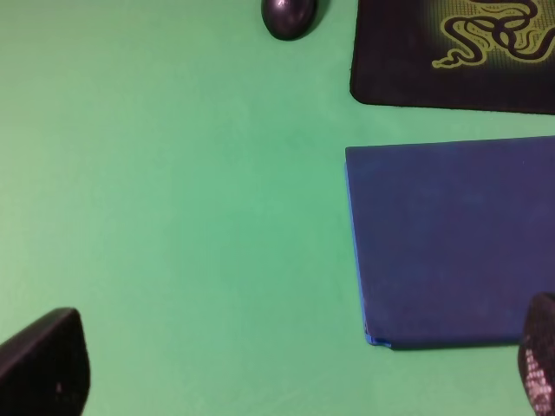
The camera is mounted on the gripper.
what depth is the surface at 366,330 at
Use m. Roughly is fine. Answer in a sentence.
From the lens, the surface at 366,330 is about 0.36 metres away.
Estimate the distance from the camera to the notebook @ 451,243. Use m. Roughly is fine. Answer in a sentence.
The distance from the camera to the notebook @ 451,243 comes out to 0.38 metres.
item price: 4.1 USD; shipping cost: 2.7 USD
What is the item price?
The item price is 4.1 USD.
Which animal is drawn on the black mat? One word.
Snake
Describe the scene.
A dark blue rectangular item lies on a green surface, below a black mat with a yellow-green design. A shiny dark rounded object sits near the top edge. Dark gripper tips show at the lower left and lower right.
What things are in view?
Dark blue rectangular item, black mat, dark rounded object, gripper tips
